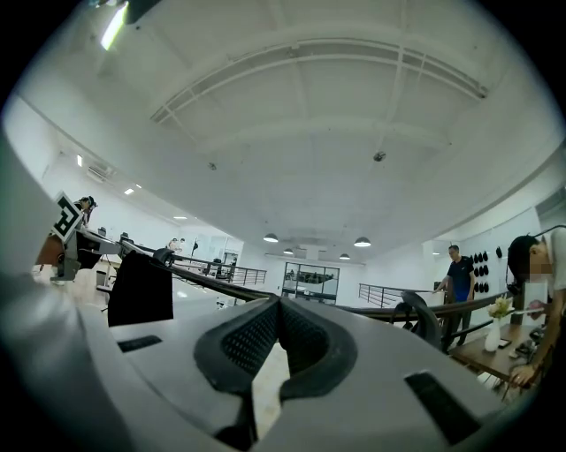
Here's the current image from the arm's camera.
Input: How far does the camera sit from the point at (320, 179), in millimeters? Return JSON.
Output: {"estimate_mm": 3036}
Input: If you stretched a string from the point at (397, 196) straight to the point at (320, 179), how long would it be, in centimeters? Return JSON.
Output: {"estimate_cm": 212.3}
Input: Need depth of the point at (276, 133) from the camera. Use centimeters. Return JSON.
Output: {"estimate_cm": 216.9}
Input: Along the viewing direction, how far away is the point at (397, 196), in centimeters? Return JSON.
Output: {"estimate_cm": 281.3}
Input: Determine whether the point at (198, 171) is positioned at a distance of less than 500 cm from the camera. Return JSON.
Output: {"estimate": true}
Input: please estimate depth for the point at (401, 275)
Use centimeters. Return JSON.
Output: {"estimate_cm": 315.4}
